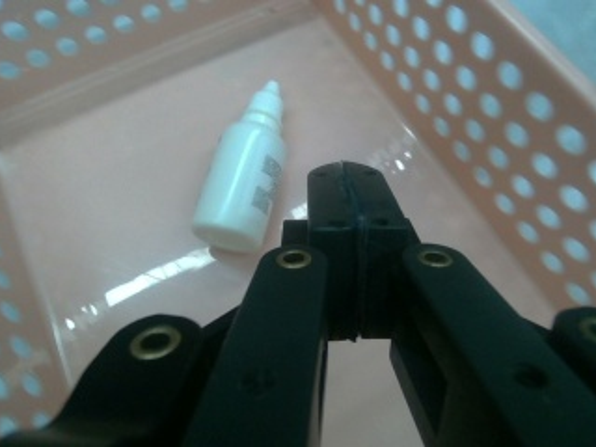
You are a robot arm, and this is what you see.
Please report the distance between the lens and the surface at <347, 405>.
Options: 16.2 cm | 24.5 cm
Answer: 16.2 cm
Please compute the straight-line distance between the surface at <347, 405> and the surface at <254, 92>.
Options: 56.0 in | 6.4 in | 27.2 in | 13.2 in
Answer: 6.4 in
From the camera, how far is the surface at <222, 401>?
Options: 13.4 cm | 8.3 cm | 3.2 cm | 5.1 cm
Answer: 5.1 cm
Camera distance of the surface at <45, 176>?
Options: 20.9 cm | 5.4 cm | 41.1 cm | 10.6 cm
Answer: 20.9 cm
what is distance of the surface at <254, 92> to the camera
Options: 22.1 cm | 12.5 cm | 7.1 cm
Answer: 22.1 cm
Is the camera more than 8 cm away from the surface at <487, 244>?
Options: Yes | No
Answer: Yes
